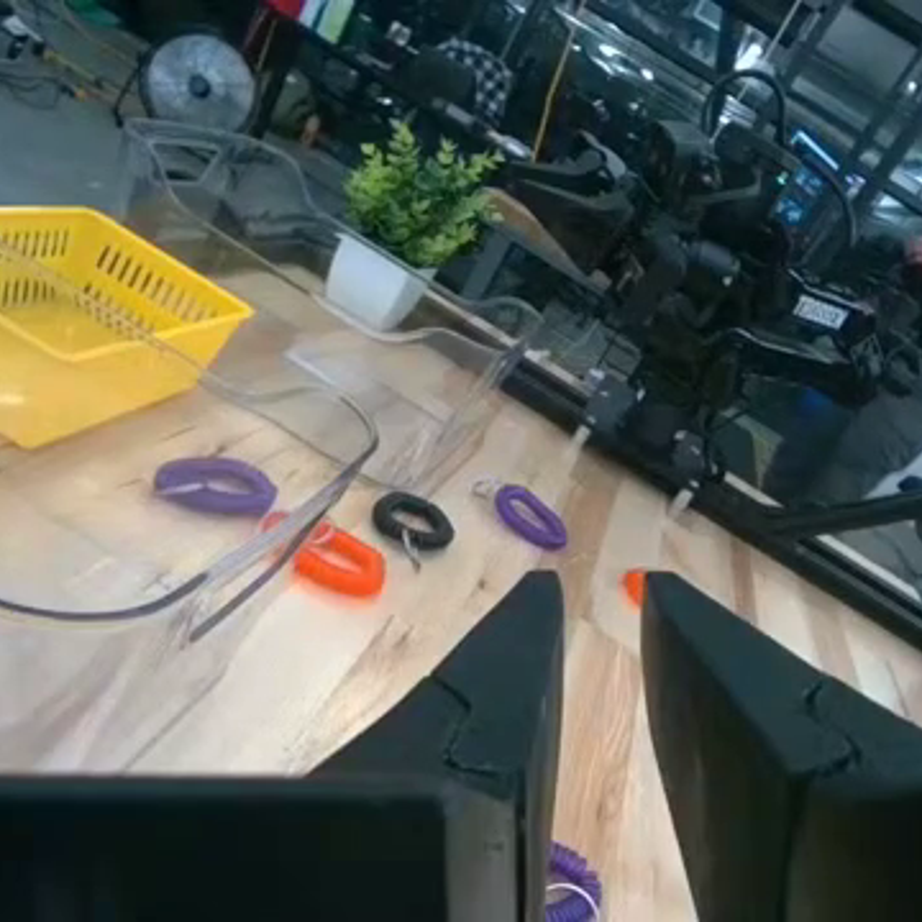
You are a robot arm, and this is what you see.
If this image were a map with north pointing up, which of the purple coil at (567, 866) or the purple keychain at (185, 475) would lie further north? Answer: the purple keychain
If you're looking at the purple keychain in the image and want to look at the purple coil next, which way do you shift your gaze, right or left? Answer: right
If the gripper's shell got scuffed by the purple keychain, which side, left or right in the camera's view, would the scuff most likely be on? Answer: left
